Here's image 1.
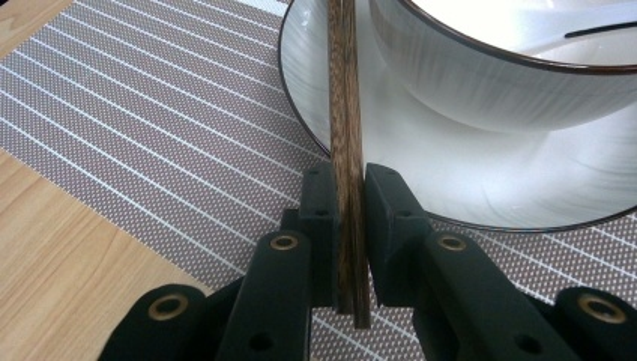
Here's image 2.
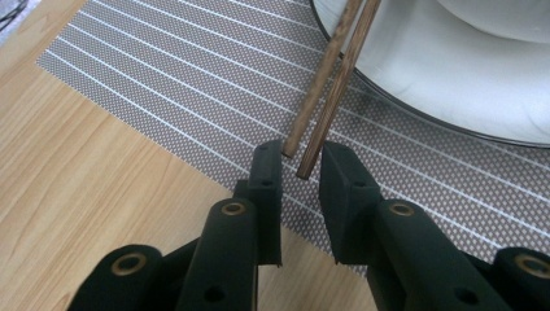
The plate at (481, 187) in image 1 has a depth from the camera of 14 centimeters.
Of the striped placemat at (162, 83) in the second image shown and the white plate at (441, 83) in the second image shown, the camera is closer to the white plate.
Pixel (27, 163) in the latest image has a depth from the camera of 17 centimeters.
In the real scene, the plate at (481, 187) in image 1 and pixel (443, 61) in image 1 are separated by 6 centimeters, point to point.
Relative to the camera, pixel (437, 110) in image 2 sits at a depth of 11 centimeters.
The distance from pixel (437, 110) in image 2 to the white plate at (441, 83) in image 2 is 2 centimeters.
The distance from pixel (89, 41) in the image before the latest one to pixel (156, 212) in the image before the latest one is 13 centimeters.
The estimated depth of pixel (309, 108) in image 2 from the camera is 11 centimeters.
